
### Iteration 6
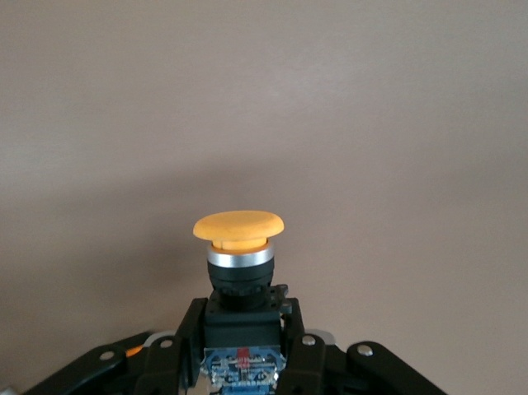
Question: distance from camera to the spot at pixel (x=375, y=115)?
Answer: 37.2 cm

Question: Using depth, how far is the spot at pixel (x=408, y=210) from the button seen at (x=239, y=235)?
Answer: 33.0 cm

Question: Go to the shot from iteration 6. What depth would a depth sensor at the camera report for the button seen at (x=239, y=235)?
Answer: 12.9 cm


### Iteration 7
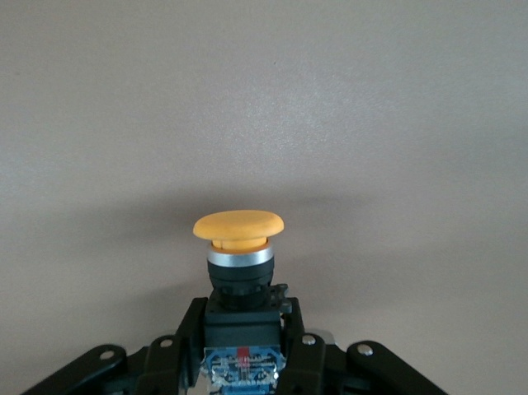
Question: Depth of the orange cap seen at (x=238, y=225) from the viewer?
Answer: 13.2 cm


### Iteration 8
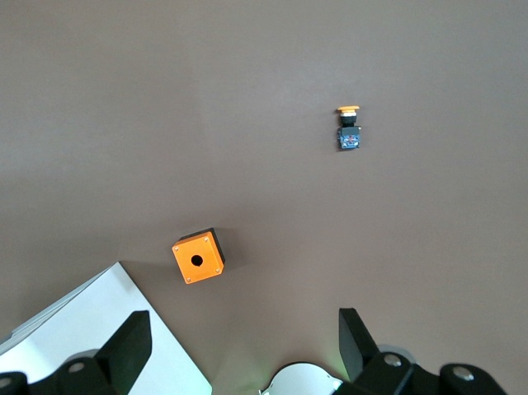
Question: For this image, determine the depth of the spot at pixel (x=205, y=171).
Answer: 62.3 cm

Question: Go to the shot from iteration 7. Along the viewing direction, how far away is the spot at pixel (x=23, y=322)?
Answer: 20.5 cm

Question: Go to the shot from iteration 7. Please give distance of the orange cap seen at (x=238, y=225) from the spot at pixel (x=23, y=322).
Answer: 17.6 cm

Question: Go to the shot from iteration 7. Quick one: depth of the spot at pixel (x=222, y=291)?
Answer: 13.4 cm

